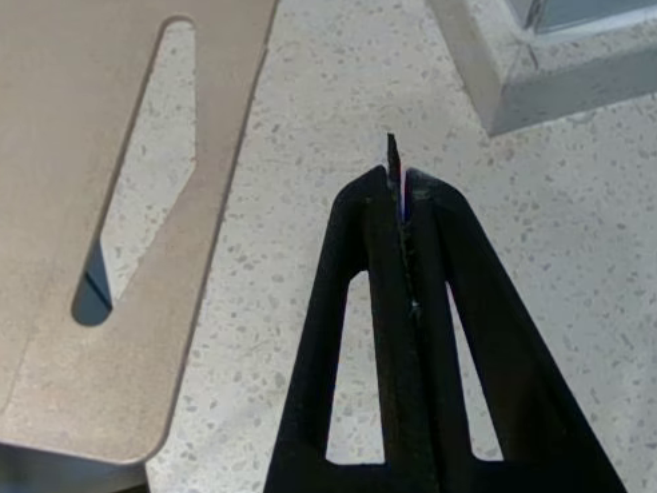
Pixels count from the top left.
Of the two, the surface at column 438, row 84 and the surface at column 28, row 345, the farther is the surface at column 438, row 84.
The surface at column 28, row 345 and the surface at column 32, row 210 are 6.4 centimeters apart.
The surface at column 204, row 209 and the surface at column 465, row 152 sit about 12.2 centimeters from each other.
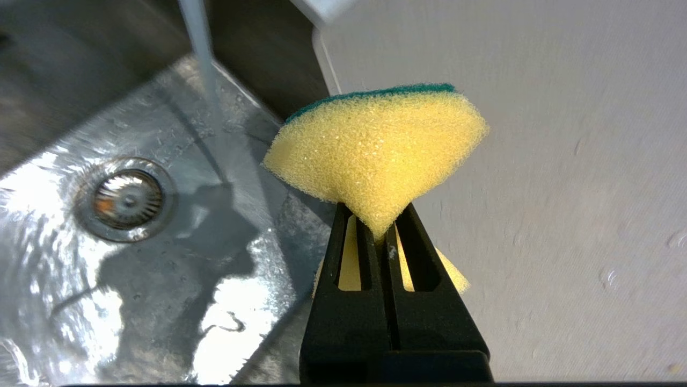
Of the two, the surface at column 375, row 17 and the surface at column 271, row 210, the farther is the surface at column 271, row 210.
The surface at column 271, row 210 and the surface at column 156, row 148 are 17.1 centimeters apart.
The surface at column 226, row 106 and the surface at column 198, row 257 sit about 21.5 centimeters from each other.
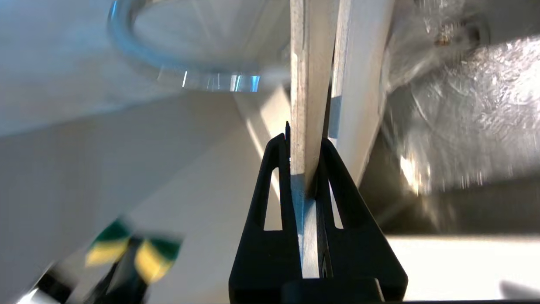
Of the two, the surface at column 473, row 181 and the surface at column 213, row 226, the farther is the surface at column 213, row 226.
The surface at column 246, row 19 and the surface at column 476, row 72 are 40.4 centimeters apart.
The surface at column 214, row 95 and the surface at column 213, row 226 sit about 37.6 centimeters from each other.
